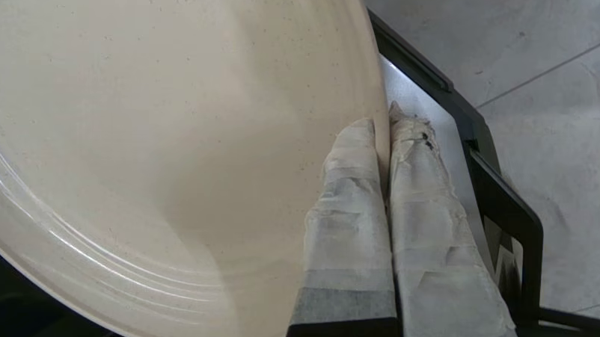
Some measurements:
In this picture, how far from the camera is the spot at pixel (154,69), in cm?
18 cm
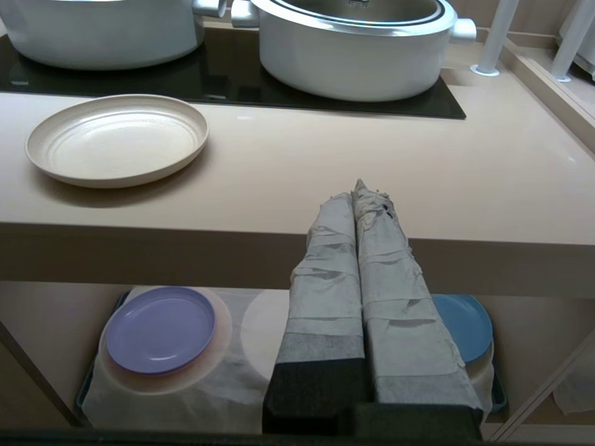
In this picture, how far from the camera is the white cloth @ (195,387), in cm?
70 cm
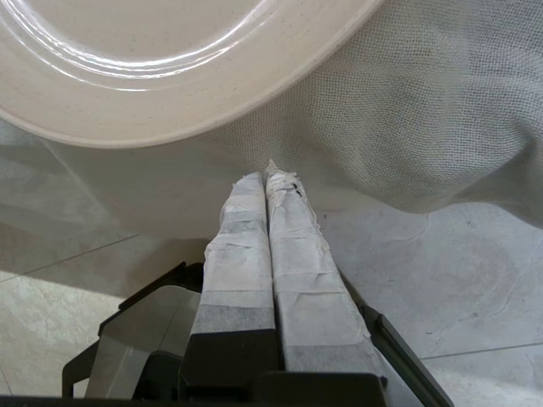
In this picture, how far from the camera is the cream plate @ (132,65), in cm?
15 cm
